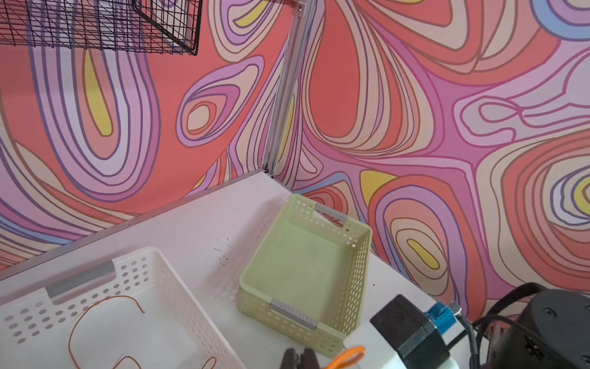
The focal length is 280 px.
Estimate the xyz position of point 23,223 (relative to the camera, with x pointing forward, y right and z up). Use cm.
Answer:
(47.4, -45.5, -6.2)

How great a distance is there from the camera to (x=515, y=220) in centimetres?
56.6

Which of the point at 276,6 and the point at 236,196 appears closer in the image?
the point at 276,6

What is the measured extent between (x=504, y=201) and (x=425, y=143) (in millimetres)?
189

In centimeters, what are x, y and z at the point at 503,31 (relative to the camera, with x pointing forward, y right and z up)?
(50.8, 36.2, 24.5)

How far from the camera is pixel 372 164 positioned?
727mm

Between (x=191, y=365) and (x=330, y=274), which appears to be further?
(x=330, y=274)

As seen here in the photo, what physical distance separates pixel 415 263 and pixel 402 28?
51.7 centimetres

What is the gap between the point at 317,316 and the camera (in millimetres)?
533

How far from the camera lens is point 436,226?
0.666 meters

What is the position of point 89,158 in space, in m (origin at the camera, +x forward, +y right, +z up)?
(0.515, -0.368, 0.042)

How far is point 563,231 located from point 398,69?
0.434m

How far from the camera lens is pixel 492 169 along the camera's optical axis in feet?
1.864

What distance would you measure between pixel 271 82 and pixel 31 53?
0.492 metres

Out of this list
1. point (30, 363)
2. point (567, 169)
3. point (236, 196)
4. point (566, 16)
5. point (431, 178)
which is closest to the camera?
point (30, 363)

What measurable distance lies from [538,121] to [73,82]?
777 millimetres

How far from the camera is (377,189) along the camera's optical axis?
2.420ft

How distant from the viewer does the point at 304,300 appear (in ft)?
1.819

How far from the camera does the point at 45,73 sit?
42.2cm

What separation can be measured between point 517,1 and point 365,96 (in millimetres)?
297

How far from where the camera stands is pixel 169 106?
1.942 ft

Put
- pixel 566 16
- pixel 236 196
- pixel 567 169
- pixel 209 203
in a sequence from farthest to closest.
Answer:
pixel 236 196 → pixel 209 203 → pixel 567 169 → pixel 566 16

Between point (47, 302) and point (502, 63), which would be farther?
point (502, 63)
